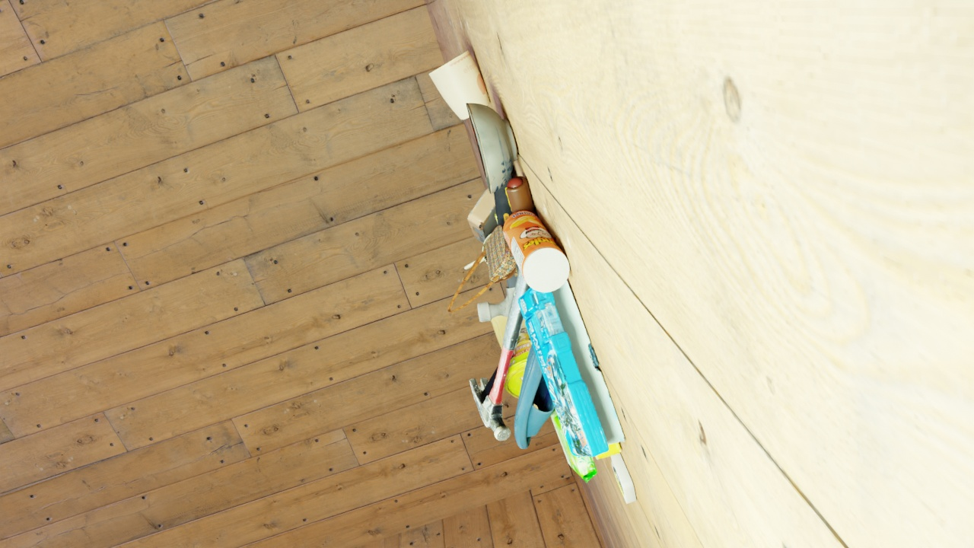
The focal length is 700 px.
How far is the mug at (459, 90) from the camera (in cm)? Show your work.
Opposite edges: (438, 67), (468, 118)
Actual size: about 11.1 cm
Apparent size = sqrt((468 - 438)^2 + (118 - 67)^2) = 59 px
Distance from the camera = focal length * actual size / apparent size = 700 * 11.1 / 59 = 131.7 cm
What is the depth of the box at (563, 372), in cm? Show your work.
Opposite edges: (530, 287), (590, 456)
Actual size: about 25.4 cm
Apparent size = sqrt((590 - 530)^2 + (456 - 287)^2) = 179 px
Distance from the camera = focal length * actual size / apparent size = 700 * 25.4 / 179 = 99.3 cm
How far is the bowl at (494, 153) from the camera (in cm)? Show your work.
Opposite edges: (470, 103), (495, 192)
Actual size: about 14.5 cm
Apparent size = sqrt((495 - 470)^2 + (192 - 103)^2) = 92 px
Distance from the camera = focal length * actual size / apparent size = 700 * 14.5 / 92 = 110.3 cm
